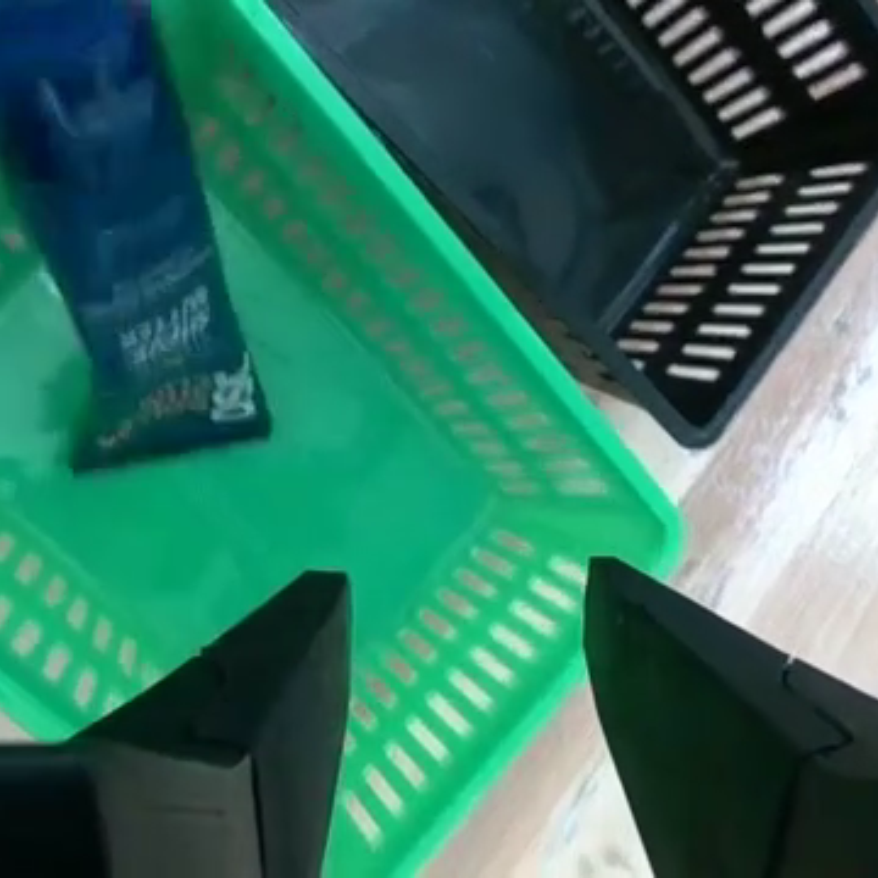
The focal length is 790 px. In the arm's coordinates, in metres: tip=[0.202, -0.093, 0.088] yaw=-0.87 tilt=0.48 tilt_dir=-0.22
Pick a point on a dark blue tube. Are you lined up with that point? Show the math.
Dark blue tube: at (125, 269)
Spot straight below the gripper: (281, 499)
Gap right in the image ≈ -0.040 m
Gap up in the image ≈ 0.051 m
Image right, in the arm's axes = (cos(yaw), sin(yaw)) = (cos(-0.87), sin(-0.87)) = (0.645, -0.764)
Image up, in the arm's axes = (-sin(yaw), cos(yaw)) = (0.764, 0.645)
Move = gap right · image right + gap up · image up = -0.040 · (0.645, -0.764) + 0.051 · (0.764, 0.645) = (0.013, 0.063) m
New position = tip + move = (0.202, -0.093) + (0.013, 0.063) = (0.215, -0.030) m
Distance to move = √(0.013² + 0.063²) = 0.064 m
Lined up (within 0.02 m)? 0.064 ≥ 0.02, so no
